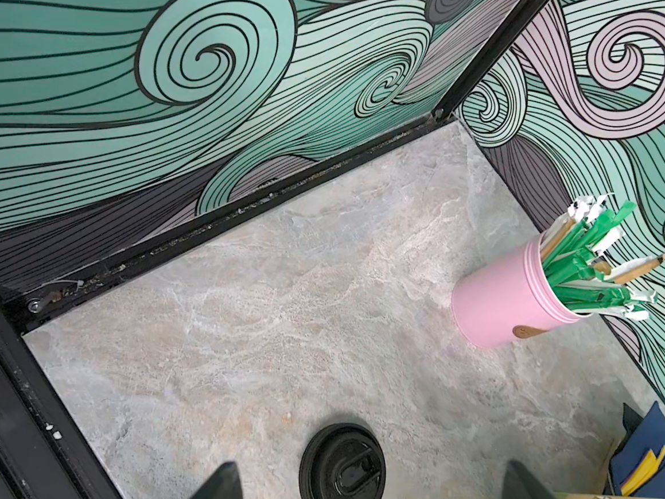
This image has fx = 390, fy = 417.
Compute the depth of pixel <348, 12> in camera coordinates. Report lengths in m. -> 0.363 m
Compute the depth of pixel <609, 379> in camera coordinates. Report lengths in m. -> 0.616 m
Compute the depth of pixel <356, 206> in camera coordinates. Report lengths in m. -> 0.550 m
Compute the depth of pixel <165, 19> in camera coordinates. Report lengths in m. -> 0.260 m
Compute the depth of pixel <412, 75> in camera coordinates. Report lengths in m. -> 0.574 m
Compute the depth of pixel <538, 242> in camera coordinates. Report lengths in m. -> 0.430 m
